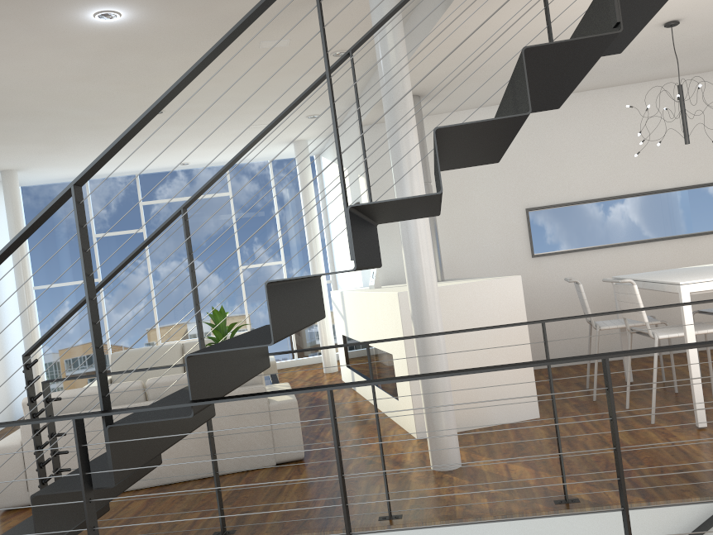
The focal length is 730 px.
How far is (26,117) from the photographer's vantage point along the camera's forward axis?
526 centimetres

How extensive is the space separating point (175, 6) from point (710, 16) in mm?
3055

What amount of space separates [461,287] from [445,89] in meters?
1.72

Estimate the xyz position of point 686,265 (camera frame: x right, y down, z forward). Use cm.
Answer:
(264, -2, 591)

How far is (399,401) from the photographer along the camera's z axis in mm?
4492

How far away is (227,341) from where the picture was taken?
2.26 m

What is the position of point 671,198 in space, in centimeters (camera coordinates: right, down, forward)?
(256, -56, 601)

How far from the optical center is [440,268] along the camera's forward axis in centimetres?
531

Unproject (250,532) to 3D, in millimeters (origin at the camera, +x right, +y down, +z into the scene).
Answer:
(-430, 1074, 2949)

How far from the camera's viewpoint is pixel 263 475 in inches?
150

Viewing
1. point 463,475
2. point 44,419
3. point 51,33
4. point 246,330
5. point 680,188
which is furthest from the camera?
point 246,330

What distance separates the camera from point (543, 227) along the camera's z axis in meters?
6.12

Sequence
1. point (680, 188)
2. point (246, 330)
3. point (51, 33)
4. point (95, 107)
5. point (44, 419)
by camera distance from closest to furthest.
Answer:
1. point (44, 419)
2. point (51, 33)
3. point (95, 107)
4. point (680, 188)
5. point (246, 330)

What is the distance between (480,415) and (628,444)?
0.93 meters

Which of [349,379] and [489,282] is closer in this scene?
[489,282]

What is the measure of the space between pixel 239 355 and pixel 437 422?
1.34m

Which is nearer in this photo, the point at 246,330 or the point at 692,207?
the point at 692,207

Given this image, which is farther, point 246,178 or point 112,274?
point 246,178

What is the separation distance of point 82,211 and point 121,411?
56 cm

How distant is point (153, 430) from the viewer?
2.28 metres

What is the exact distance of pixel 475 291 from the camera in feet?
14.0

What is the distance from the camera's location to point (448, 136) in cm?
203

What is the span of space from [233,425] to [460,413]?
129cm
